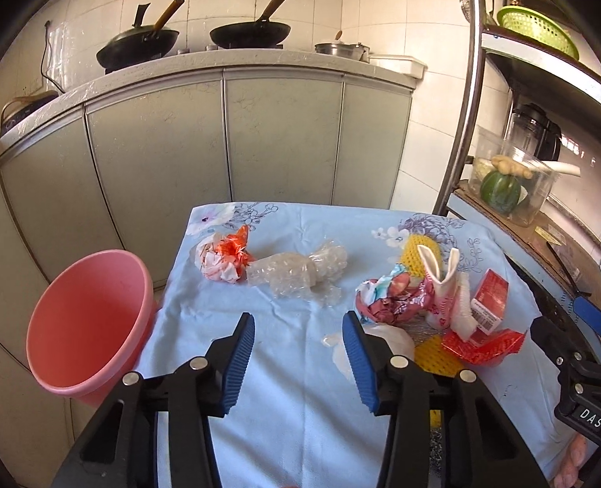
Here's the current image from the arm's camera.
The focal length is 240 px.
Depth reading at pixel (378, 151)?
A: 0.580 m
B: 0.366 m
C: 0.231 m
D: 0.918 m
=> D: 0.918 m
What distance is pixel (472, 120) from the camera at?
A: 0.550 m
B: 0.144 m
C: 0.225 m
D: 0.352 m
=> D: 0.352 m
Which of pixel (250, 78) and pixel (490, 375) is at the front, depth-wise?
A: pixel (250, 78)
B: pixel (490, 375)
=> B: pixel (490, 375)
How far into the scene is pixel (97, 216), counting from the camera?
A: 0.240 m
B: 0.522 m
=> B: 0.522 m
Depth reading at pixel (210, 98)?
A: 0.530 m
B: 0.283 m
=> A: 0.530 m
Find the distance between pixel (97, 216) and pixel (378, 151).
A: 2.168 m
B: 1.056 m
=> B: 1.056 m
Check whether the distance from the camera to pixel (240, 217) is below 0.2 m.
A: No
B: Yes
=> A: No
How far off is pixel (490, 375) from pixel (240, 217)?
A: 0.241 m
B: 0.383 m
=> B: 0.383 m
